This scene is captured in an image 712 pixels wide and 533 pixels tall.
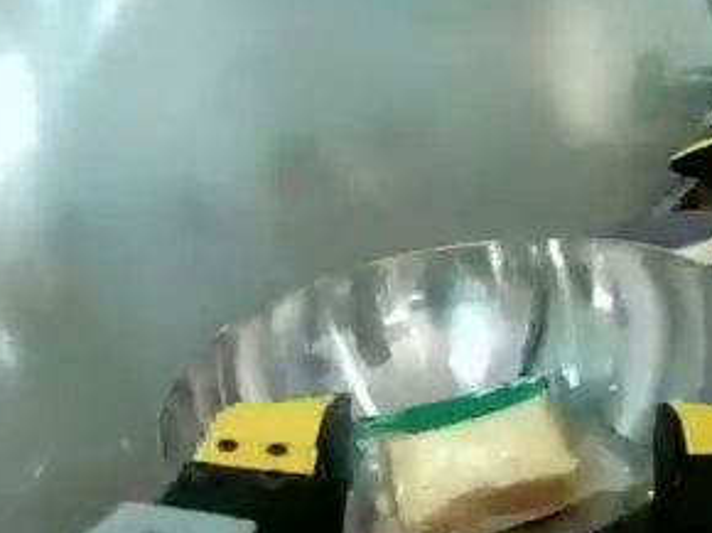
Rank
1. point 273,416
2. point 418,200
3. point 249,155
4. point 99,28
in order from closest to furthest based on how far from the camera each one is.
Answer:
point 273,416 < point 99,28 < point 249,155 < point 418,200

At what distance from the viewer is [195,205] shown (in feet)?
1.085

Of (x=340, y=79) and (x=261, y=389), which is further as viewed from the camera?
(x=340, y=79)

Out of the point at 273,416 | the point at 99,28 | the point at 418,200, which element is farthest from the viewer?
the point at 418,200

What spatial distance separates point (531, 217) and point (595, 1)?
1.162 ft

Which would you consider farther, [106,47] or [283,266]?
[283,266]

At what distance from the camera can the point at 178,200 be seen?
322 millimetres

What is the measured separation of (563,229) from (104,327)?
0.527 metres

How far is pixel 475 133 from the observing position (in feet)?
1.602

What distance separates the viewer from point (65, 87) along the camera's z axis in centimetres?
26.5

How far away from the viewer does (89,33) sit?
26.7 cm

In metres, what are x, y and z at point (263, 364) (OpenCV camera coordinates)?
(-0.054, 0.056, 0.289)

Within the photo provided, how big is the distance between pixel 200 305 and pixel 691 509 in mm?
319

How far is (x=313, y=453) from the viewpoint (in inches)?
3.48

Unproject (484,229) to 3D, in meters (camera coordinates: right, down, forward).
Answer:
(0.130, -0.037, 0.513)

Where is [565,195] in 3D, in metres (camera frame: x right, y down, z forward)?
(0.262, -0.087, 0.609)

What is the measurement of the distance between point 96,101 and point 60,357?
154mm

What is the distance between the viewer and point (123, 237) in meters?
0.304

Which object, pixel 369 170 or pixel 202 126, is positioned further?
pixel 369 170

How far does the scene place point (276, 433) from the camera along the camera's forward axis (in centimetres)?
9.5

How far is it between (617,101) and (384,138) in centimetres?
47.1

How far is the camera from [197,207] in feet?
1.087

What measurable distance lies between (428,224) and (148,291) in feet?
0.834
